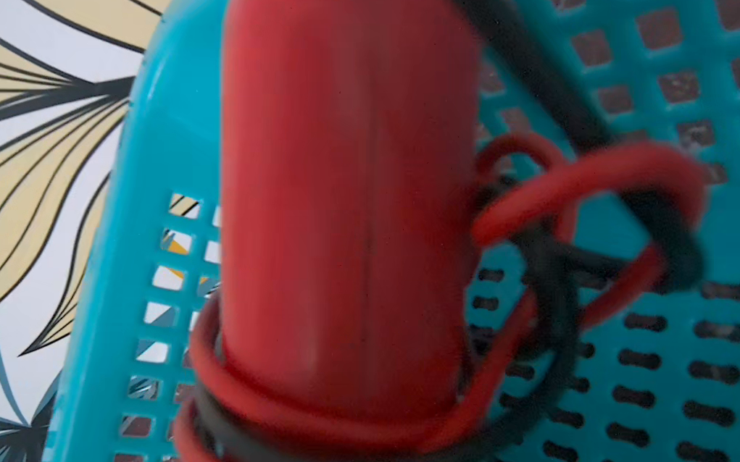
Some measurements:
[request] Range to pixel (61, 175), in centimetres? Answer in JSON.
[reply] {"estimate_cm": 23.7}
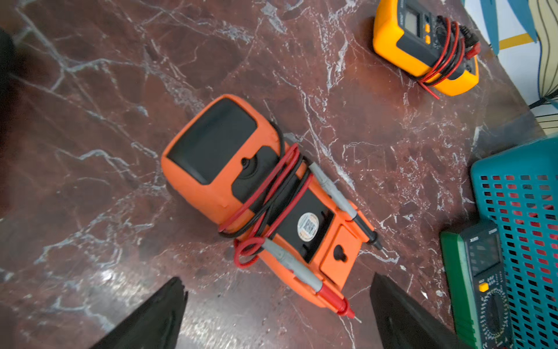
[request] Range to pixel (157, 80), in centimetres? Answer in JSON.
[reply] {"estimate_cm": 15.7}
